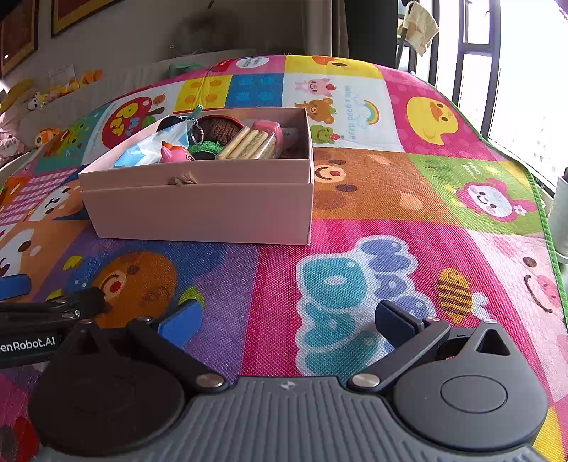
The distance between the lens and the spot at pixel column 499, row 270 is 17.8 cm.
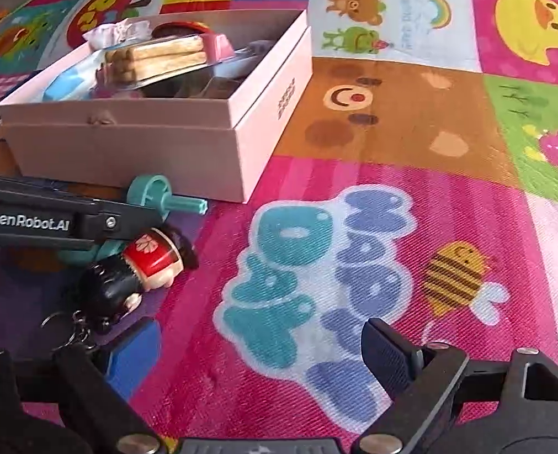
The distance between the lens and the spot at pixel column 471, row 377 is 8.6 cm.
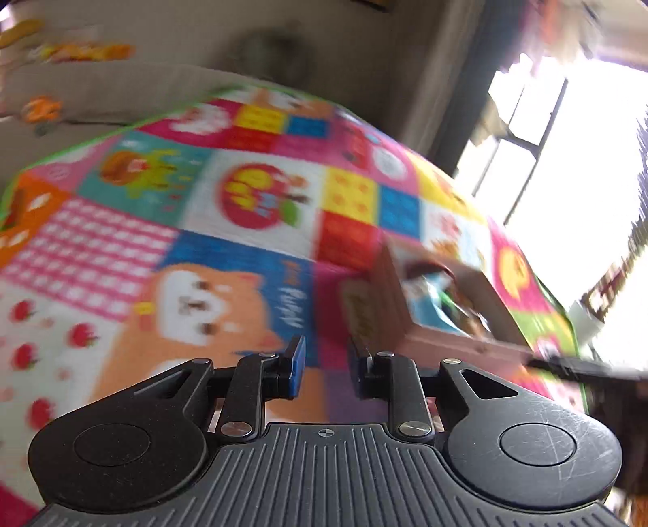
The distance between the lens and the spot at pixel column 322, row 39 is 103.3 cm.
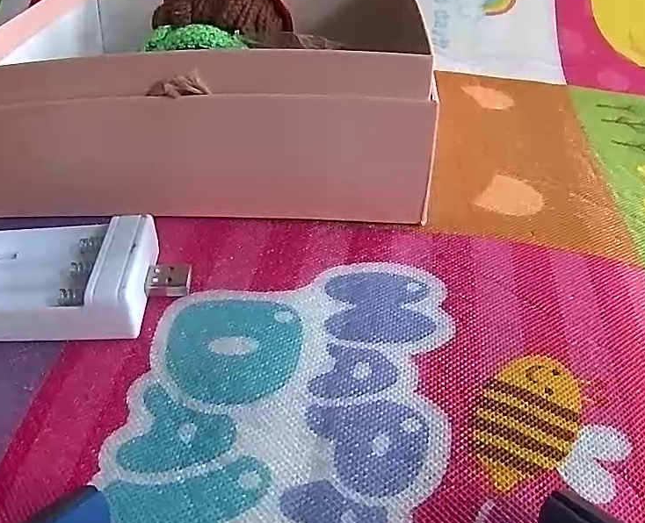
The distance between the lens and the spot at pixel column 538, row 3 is 42.9 cm.
